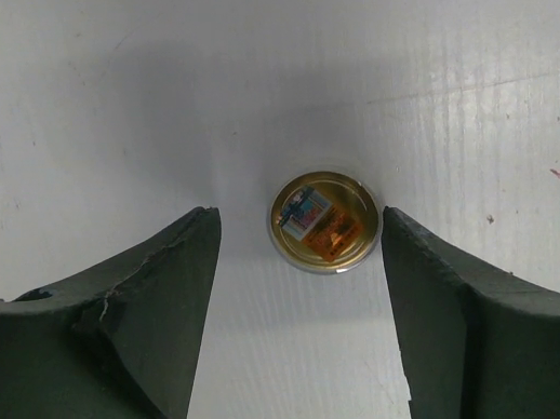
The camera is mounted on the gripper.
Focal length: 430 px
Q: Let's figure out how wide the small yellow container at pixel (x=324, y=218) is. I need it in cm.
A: 3.7 centimeters
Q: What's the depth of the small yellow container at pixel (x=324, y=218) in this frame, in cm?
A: 14.1 centimeters
